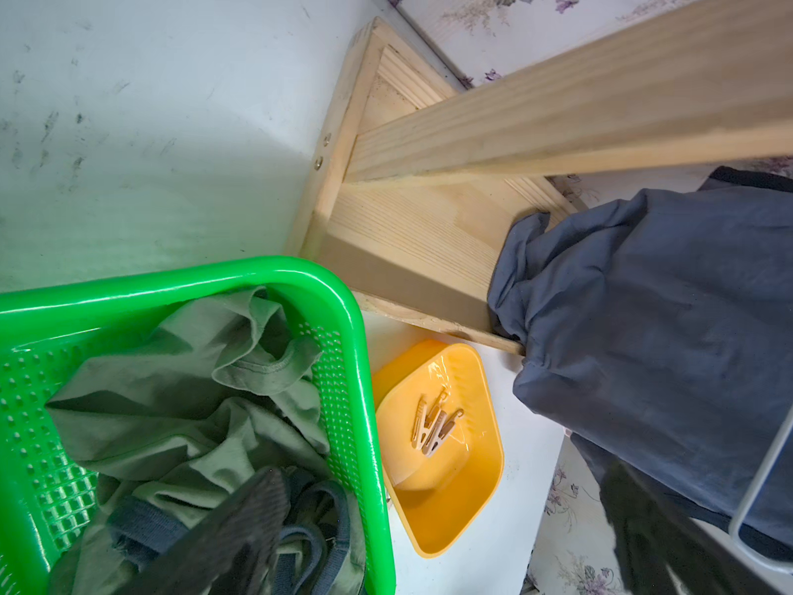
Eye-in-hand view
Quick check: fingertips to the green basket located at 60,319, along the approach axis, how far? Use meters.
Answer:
about 0.09 meters
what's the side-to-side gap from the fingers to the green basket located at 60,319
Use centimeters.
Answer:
left by 20 centimeters
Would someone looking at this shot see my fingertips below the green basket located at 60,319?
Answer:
yes
